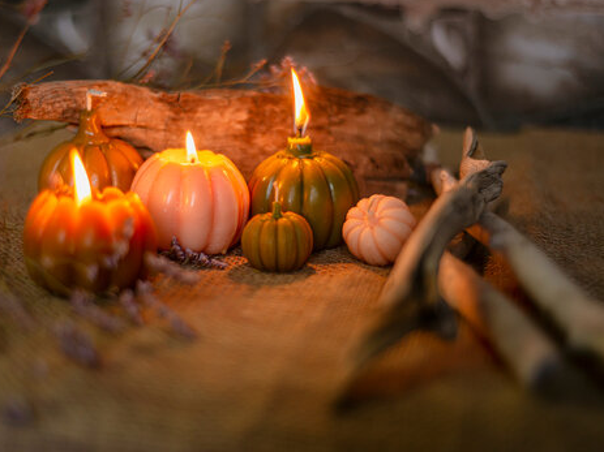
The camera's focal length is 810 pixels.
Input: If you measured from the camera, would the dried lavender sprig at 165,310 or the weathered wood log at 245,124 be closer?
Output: the dried lavender sprig
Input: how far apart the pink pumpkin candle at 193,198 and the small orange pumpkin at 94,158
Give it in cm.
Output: approx. 7.1cm
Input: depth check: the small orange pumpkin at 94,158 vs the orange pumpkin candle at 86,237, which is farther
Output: the small orange pumpkin
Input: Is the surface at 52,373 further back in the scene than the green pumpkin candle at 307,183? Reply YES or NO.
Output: NO
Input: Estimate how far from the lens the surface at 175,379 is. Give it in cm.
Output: approx. 34.6cm
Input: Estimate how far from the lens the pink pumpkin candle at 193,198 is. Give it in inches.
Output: approx. 18.0in
